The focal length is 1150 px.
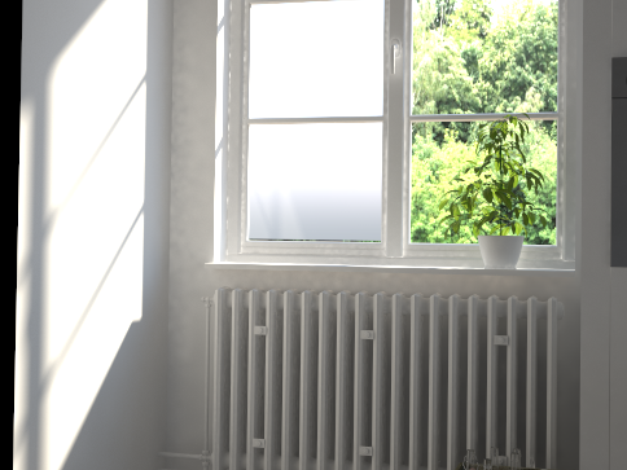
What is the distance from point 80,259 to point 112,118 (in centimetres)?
51

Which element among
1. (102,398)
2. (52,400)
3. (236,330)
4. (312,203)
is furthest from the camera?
(312,203)

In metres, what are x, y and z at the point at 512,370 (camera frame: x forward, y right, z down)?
(3.82, 0.65, 0.44)

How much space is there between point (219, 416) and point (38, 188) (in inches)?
47.5

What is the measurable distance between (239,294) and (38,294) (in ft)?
3.09

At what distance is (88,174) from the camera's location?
3597 mm

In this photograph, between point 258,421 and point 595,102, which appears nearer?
point 595,102

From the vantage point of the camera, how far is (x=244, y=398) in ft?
13.6

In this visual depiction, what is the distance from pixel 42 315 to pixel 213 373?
3.47 ft

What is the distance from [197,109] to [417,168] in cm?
821

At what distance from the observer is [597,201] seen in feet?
11.2

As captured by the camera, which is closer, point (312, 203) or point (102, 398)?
point (102, 398)

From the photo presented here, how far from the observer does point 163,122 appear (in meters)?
4.21

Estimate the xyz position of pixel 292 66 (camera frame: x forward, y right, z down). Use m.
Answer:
(4.37, -0.08, -0.64)

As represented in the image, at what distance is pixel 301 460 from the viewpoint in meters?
3.99

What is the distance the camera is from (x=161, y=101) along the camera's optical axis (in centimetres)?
418

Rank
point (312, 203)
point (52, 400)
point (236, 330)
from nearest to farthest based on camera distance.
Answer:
point (52, 400) < point (236, 330) < point (312, 203)

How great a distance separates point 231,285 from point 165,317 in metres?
0.28

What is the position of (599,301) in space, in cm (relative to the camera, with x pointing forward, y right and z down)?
(341, 83, 19)

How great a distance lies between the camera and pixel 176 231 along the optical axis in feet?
14.0

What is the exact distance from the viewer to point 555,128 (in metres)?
12.5

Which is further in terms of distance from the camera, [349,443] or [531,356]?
[349,443]

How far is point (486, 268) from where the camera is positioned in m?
3.98
